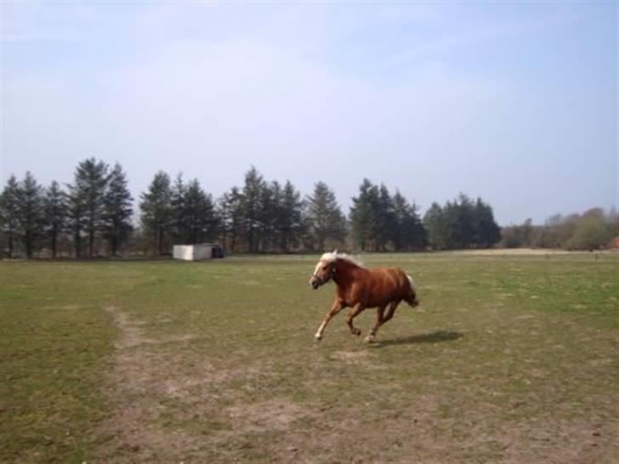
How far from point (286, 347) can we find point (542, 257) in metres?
60.3

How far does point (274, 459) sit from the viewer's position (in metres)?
5.87

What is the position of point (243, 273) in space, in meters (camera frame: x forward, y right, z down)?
(41.62, -4.83, 3.03)

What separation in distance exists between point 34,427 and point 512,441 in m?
5.50

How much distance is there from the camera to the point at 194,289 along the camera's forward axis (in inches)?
1084

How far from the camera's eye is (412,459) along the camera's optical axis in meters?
5.93

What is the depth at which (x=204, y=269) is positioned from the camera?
4697cm

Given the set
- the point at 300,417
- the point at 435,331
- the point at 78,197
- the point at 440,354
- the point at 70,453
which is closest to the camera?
the point at 70,453

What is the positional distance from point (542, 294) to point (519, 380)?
15192 mm

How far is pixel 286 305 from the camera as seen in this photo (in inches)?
790

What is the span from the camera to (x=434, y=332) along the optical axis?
13.9 metres

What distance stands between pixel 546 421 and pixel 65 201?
74965 millimetres

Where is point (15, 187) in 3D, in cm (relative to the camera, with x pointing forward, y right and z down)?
(7175, -3715, -564)

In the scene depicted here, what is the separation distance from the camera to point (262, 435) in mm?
6555

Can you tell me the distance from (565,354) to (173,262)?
58501 millimetres

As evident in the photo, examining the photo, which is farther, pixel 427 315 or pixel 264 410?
pixel 427 315

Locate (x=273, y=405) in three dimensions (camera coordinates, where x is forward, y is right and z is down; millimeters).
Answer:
(7684, -489, 2355)

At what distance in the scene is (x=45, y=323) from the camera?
15.2 m

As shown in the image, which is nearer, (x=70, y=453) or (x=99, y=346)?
(x=70, y=453)

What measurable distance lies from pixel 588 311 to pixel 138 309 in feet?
48.1

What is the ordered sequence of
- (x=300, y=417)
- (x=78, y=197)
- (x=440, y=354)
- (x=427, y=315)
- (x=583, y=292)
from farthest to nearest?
(x=78, y=197) > (x=583, y=292) > (x=427, y=315) > (x=440, y=354) > (x=300, y=417)

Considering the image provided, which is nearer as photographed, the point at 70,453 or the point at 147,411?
the point at 70,453

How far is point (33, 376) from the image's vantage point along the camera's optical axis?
9031 mm
